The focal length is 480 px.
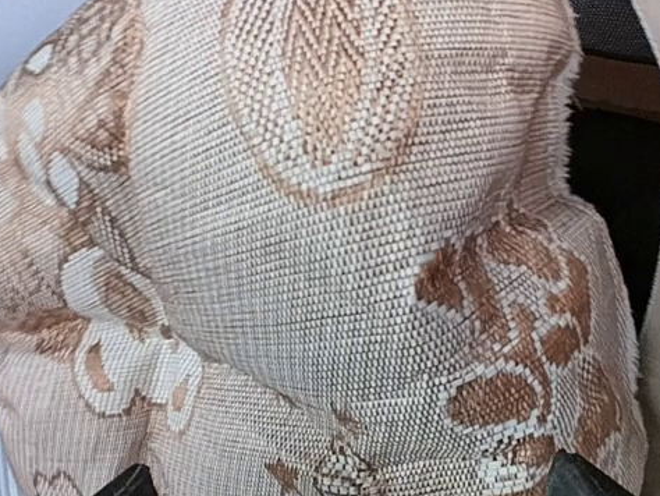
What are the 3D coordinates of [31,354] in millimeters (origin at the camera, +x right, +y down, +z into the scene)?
(-134, 47, 180)

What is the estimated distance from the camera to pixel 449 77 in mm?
106

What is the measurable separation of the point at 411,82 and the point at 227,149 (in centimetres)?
4.7

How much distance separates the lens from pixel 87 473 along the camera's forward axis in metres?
0.171

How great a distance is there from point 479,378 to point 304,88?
84mm

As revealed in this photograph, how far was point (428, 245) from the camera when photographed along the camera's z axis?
108 millimetres

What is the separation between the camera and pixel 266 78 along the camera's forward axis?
110 mm

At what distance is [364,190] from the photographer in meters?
0.108

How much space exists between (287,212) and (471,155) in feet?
0.150

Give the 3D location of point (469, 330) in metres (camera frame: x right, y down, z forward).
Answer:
(0.035, 0.021, 0.114)

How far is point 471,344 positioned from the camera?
11.4cm

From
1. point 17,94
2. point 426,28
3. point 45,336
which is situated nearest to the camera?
point 426,28

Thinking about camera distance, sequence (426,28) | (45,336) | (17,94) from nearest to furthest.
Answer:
(426,28)
(17,94)
(45,336)

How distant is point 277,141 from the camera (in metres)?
0.110

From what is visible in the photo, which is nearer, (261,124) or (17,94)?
(261,124)

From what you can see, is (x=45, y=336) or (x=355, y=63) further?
(x=45, y=336)

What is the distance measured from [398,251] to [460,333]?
0.027 meters

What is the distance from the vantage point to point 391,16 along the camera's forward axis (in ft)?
0.346

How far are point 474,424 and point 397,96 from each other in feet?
0.279

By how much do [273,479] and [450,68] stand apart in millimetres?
132

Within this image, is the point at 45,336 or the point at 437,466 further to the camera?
the point at 45,336

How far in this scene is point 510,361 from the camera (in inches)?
4.52

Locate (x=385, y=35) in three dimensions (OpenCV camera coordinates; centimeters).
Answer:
(1.3, -5.1, 10.6)
